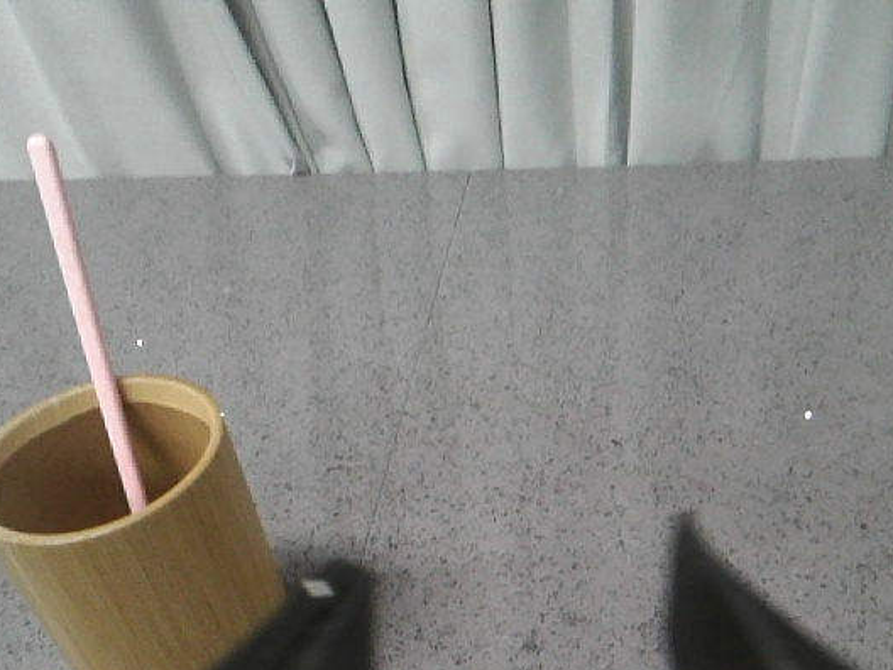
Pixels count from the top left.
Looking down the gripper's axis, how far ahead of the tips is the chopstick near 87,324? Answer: around 18.4 cm
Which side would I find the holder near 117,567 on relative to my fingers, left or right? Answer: left
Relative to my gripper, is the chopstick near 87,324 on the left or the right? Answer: left
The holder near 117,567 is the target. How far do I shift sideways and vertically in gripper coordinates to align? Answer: left: 12.1 cm; down: 7.1 cm
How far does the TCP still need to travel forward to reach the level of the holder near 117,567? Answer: around 12.3 cm
